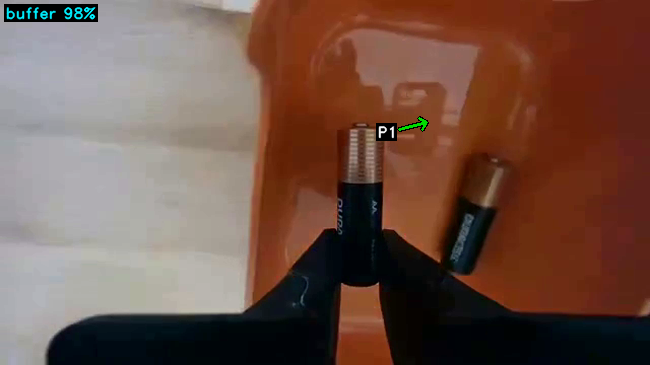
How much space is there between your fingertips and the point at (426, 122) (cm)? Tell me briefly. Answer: It measures 5.0 cm.
